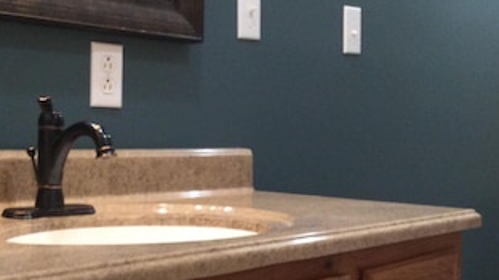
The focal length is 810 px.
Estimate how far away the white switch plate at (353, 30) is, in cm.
205.7
